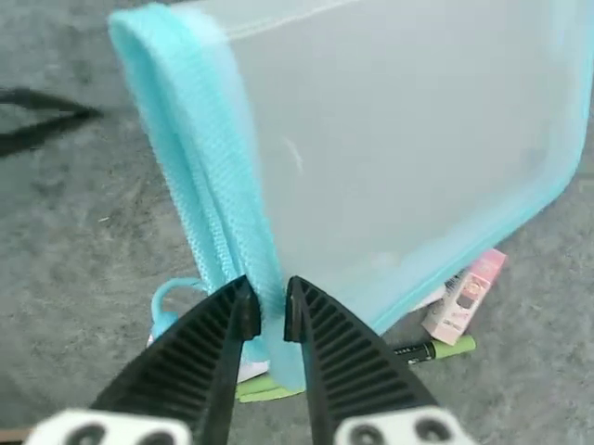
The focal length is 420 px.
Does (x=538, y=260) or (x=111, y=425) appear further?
(x=538, y=260)

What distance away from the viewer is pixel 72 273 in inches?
8.23

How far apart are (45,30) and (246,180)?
5.42 inches

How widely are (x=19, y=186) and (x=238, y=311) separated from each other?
0.149 m

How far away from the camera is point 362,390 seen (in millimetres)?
85

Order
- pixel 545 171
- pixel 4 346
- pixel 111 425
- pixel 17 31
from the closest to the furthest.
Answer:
pixel 111 425
pixel 17 31
pixel 4 346
pixel 545 171

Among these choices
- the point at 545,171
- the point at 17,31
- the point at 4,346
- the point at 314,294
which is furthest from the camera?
the point at 545,171

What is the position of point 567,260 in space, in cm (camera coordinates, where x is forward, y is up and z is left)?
(25.3, -2.3, -15.7)

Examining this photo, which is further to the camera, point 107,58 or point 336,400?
point 107,58

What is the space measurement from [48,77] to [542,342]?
30.6cm

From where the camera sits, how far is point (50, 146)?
0.644 ft

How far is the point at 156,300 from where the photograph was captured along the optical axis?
8.53 inches

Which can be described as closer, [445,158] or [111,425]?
[111,425]

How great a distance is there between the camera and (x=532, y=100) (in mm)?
236

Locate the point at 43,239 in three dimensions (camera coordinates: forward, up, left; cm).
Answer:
(20.4, -0.8, 12.7)

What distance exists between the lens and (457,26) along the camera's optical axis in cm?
20.3

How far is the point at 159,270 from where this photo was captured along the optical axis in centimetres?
21.5

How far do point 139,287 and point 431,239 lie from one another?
6.23 inches

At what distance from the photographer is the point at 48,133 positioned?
0.640 feet

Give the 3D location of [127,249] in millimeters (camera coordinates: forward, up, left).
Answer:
(211, -14, 89)

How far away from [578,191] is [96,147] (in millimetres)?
264

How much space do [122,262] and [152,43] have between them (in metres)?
0.132

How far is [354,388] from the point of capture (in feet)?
0.279
